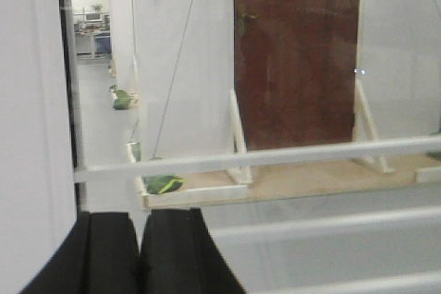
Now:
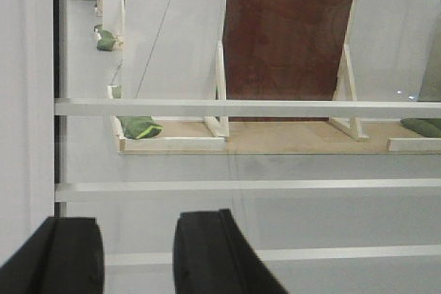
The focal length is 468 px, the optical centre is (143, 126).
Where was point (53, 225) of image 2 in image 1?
on the gripper
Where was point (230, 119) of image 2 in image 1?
[250, 166]
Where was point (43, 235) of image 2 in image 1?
on the gripper
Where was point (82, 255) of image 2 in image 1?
on the gripper
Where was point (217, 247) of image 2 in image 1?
on the gripper
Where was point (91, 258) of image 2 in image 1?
on the gripper
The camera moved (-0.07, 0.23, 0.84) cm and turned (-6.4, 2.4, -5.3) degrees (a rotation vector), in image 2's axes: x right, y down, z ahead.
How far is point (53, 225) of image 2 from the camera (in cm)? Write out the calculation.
Same point in image 1: it moves with the camera, so can't triangulate
Depth by eye ≈ 10.9 cm
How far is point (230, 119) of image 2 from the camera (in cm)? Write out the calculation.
Same point in image 1: (250, 166)
Lens distortion: small
Without the rotation = (250, 166) rotated by (6.4, -2.4, 5.3) degrees = (227, 122)
Shift in x = 227 - 230 = -3 px, too small to triangulate
Depth by eye ≈ 36.1 cm
